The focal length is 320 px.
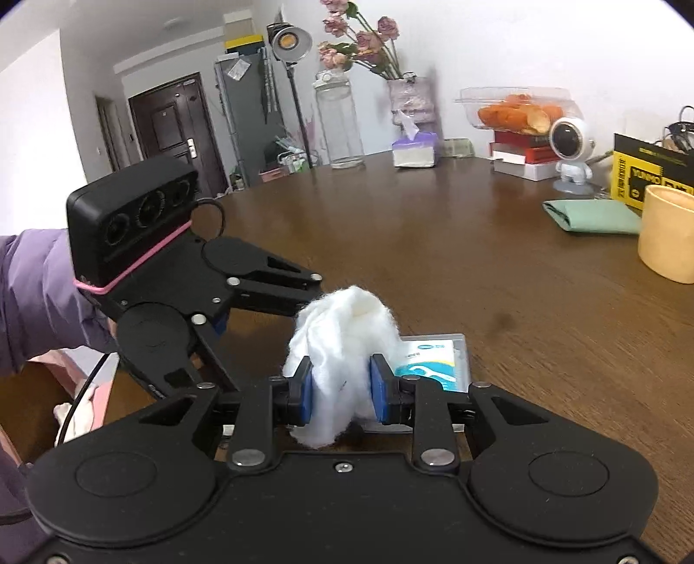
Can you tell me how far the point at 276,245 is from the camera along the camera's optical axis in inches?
17.90

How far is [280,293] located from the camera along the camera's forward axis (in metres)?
0.208

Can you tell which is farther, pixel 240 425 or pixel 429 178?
pixel 429 178

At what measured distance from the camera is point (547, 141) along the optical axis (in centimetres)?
49.9

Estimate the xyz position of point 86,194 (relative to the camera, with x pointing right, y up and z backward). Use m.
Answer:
(-0.126, 0.046, -0.119)

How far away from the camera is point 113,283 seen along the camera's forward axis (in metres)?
0.150

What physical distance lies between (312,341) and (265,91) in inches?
136.86

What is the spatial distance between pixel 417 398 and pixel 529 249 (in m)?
0.296

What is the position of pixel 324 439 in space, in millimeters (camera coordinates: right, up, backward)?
(-7, -62, -122)

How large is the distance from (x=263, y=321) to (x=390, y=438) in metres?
0.172

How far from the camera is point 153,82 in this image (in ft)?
10.318

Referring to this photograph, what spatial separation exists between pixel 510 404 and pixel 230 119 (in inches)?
140.14

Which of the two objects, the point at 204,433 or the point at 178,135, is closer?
the point at 204,433

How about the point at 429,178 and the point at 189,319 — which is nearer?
the point at 189,319

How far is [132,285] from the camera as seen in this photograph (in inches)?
6.33

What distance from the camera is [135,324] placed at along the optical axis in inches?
5.76

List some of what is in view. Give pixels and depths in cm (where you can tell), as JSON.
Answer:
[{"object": "flat clear container", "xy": [438, 360]}, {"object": "wooden table", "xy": [477, 260], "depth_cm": 30.9}]

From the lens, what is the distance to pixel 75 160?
2.093 meters
